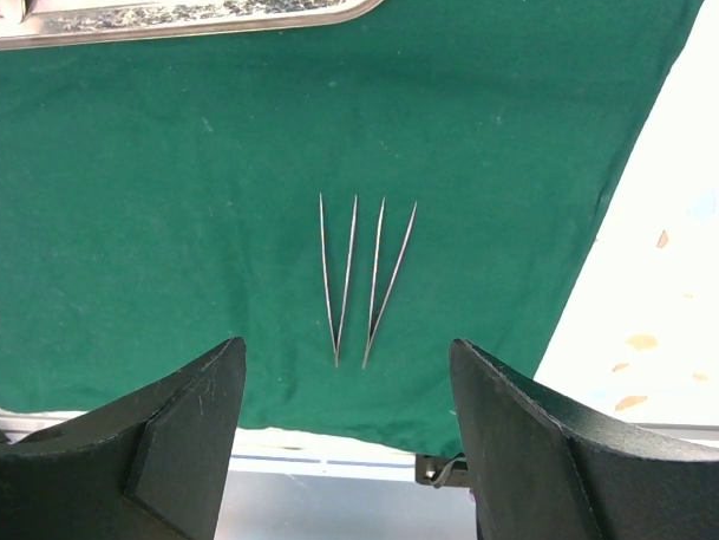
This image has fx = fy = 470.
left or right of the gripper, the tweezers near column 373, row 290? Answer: Right for the tweezers near column 373, row 290.
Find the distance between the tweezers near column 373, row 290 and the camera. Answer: The camera is 26.7 centimeters from the tweezers near column 373, row 290.
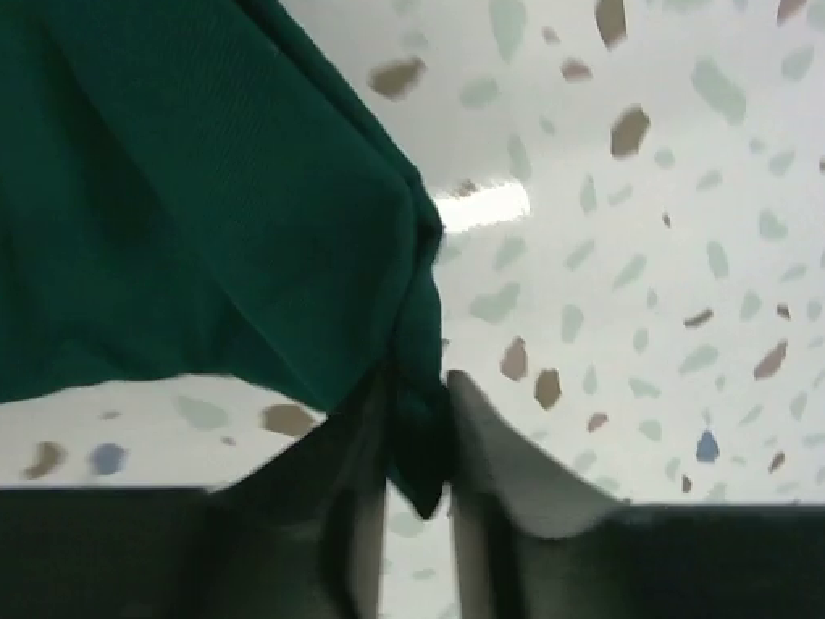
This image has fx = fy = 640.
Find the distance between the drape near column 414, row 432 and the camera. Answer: The camera is 12.7 centimeters from the drape near column 414, row 432.
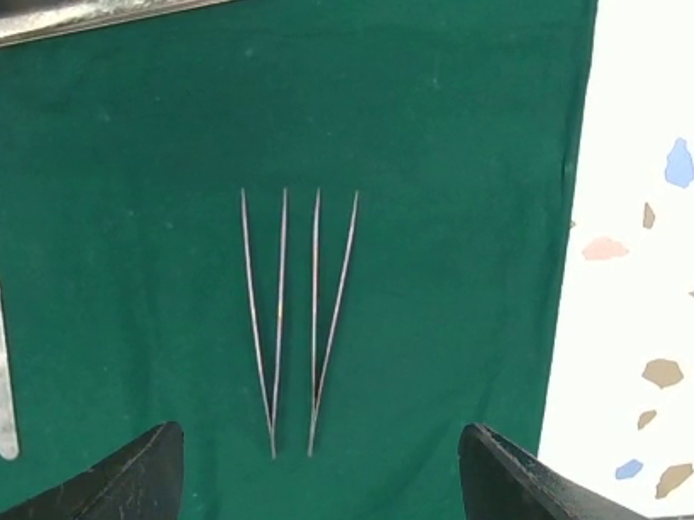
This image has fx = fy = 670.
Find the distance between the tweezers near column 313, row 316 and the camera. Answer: The camera is 29.9 centimeters from the tweezers near column 313, row 316.
